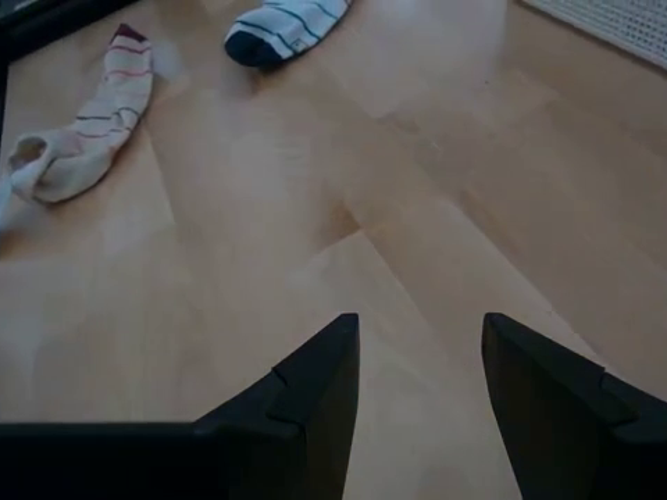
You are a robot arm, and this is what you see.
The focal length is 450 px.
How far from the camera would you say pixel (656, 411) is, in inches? 2.2
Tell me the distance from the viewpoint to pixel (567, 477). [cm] 6.3
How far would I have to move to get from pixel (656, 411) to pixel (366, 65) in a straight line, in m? 0.288
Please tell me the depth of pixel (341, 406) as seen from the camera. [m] 0.080
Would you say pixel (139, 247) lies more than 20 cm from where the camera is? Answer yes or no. Yes
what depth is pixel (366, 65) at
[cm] 30.4
